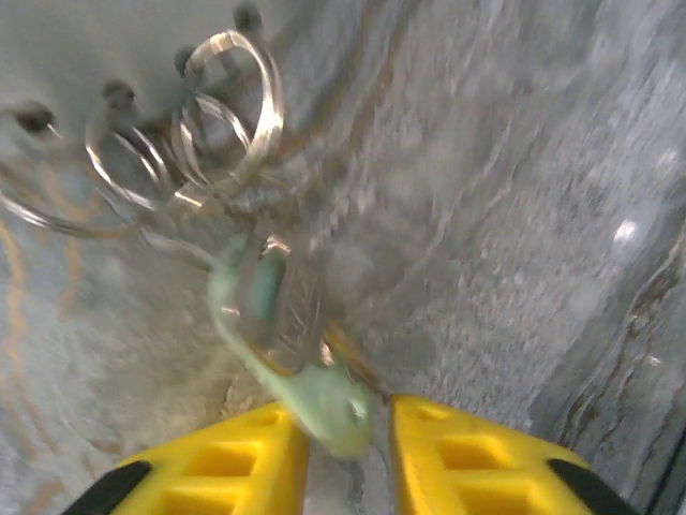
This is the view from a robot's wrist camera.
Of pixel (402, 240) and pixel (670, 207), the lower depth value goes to pixel (402, 240).
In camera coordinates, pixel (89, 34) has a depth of 0.061 m.
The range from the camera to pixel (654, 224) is 0.120 m.
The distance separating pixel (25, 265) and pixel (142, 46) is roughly 0.039 m.
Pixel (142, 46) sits 0.064 m from the camera.
